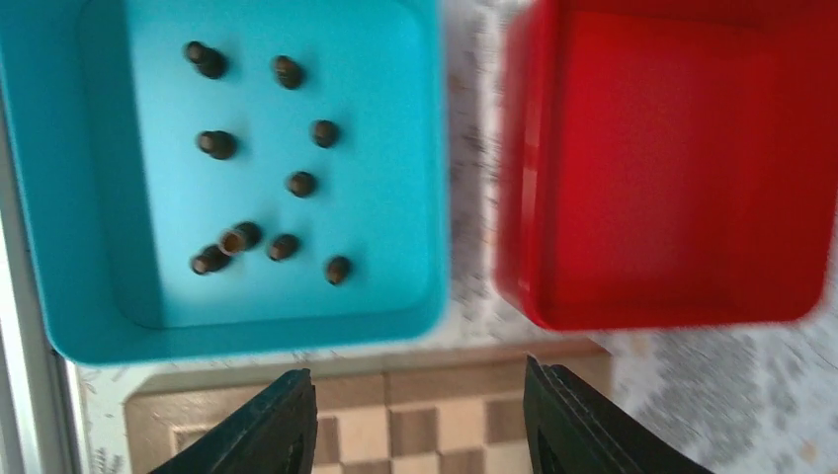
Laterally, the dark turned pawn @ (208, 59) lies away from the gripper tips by 11.4 centimetres left.
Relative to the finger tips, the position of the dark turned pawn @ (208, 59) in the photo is higher.
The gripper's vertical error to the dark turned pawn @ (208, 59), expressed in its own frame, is 6.3 centimetres up.
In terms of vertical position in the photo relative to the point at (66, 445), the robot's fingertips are further up.
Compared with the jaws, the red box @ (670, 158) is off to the right.
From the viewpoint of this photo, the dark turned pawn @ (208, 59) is 21.4 centimetres away.
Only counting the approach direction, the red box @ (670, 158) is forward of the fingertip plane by 20.3 centimetres.
